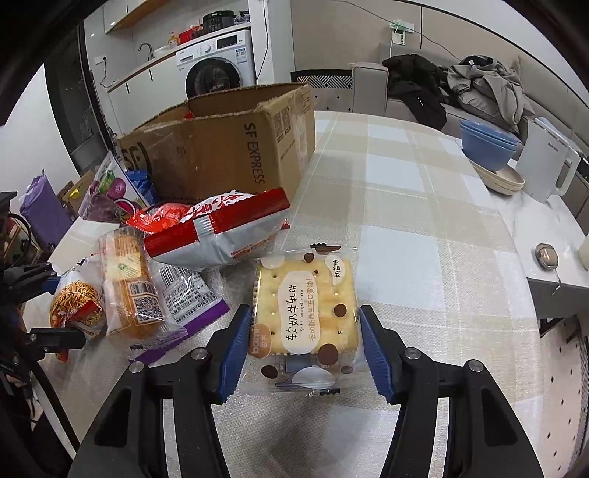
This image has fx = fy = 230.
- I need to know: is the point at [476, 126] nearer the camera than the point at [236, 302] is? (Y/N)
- N
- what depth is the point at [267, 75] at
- 1318mm
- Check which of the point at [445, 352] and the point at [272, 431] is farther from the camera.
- the point at [445, 352]
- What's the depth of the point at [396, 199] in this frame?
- 238mm
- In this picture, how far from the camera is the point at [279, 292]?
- 124mm
